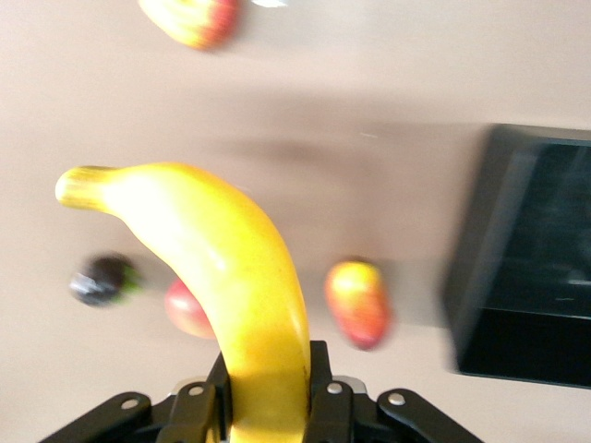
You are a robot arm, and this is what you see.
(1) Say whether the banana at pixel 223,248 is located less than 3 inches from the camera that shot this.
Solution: nope
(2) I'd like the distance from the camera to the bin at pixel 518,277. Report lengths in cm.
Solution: about 42 centimeters
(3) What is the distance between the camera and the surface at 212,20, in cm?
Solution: about 28 centimeters
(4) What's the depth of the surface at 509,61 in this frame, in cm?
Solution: about 32 centimeters
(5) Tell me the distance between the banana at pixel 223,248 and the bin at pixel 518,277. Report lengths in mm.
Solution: about 411 millimeters
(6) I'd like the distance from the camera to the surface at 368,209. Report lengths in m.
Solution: about 0.40 meters
